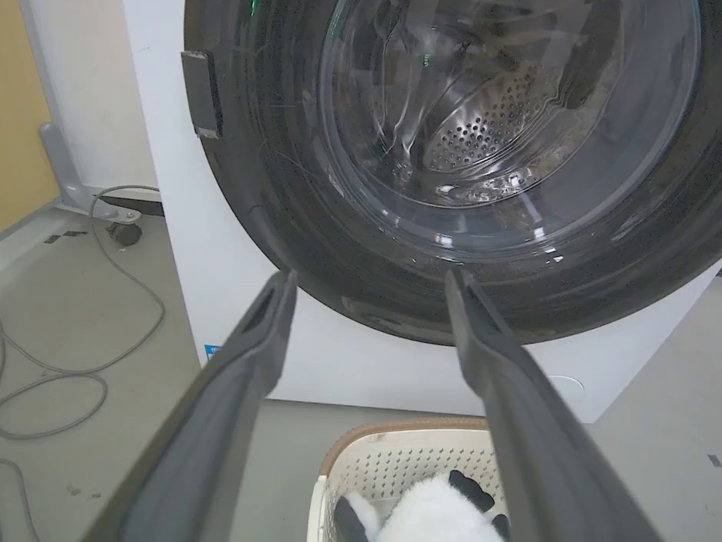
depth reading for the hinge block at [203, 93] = 27.5 cm
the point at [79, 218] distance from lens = 95.3 cm
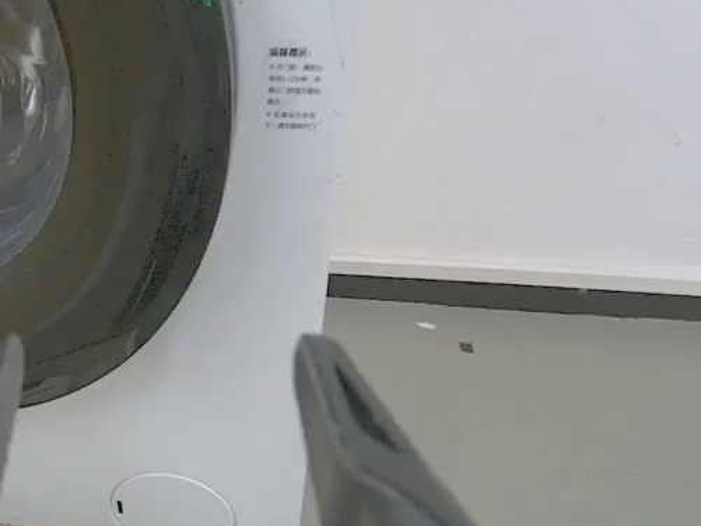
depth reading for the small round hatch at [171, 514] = 58.2 cm
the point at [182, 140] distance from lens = 35.9 cm
